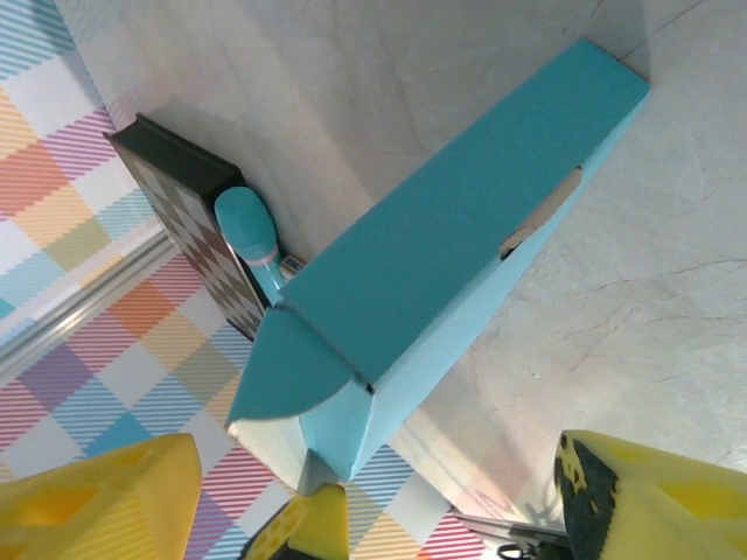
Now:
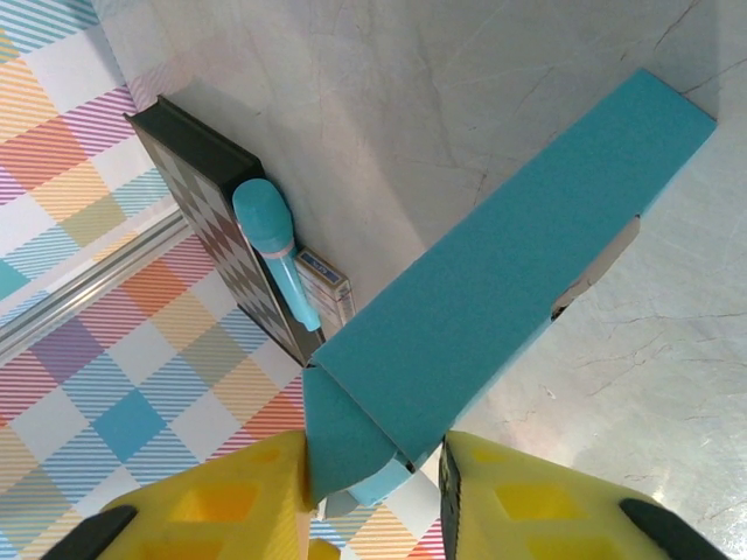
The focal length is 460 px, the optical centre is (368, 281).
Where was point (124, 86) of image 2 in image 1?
[102, 109]
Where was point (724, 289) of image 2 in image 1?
[678, 245]
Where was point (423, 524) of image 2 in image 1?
[425, 530]
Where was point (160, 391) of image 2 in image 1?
[153, 412]
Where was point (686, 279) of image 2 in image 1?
[645, 239]
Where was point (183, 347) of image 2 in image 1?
[174, 366]
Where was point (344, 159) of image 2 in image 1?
[320, 158]
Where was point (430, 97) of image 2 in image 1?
[395, 88]
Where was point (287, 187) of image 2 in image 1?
[268, 193]
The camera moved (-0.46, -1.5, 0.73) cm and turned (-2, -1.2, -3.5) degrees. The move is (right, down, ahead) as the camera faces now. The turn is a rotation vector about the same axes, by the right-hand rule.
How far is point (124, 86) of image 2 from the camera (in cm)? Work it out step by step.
Match in image 1: (102, 109)
Lens distortion: small
Corrected for the turn = (102, 109) rotated by (2, 1.2, 3.5) degrees = (122, 77)
Shift in y = 77 − 86 = -9 px, too small to triangulate
Depth by eye ≈ 58.5 cm
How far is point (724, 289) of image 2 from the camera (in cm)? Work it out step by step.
Match in image 1: (678, 245)
Lens distortion: small
Corrected for the turn = (678, 245) rotated by (2, 1.2, 3.5) degrees = (695, 248)
Shift in y = 248 − 289 = -41 px
Pixels from centre = 248 − 281 = -33 px
Depth = (focal length × move down − pixels from centre × move ahead) ÷ shift = (460 × (-1.5) − (-33) × 0.73) ÷ (-41) = (-690 − (-24.09)) ÷ (-41) = -665.91 ÷ (-41) = 16.2 cm
